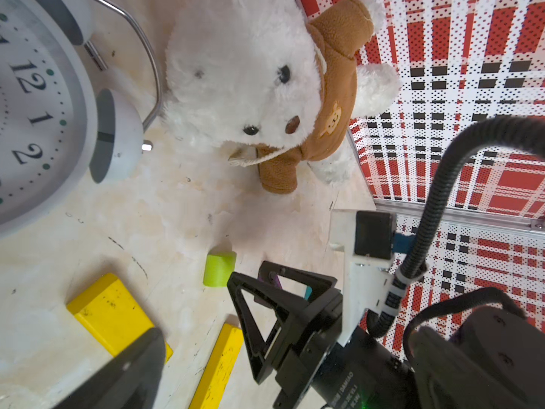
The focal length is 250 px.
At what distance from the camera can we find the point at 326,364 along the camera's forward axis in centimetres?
18.5

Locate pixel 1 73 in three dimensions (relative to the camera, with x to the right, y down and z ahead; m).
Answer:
(-0.107, -0.049, 0.106)

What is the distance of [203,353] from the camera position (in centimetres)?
27.8

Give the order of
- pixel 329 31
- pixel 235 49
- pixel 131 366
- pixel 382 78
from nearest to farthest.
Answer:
pixel 131 366
pixel 235 49
pixel 329 31
pixel 382 78

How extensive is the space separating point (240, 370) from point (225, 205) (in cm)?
20.8

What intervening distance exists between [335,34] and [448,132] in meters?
0.409

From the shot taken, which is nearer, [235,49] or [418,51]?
[235,49]

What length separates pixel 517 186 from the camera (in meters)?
0.558

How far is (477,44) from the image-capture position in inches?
13.19

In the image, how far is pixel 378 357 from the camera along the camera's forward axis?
7.29 inches

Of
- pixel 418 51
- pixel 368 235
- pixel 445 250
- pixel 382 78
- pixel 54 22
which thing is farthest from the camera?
pixel 445 250

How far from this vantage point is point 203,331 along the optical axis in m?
0.273

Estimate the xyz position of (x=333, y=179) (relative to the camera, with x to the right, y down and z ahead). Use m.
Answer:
(0.095, -0.036, 0.387)

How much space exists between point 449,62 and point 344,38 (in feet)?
0.852

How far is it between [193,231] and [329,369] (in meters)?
0.156

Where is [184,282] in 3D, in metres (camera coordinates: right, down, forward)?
(-0.081, 0.068, 0.245)

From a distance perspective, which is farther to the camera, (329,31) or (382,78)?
(382,78)

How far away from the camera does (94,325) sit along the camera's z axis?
0.570ft

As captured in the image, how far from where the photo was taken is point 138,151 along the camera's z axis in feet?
0.474

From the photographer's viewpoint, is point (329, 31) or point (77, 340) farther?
point (329, 31)

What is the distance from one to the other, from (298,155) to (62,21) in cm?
20.4

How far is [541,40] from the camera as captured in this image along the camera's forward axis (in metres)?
0.299
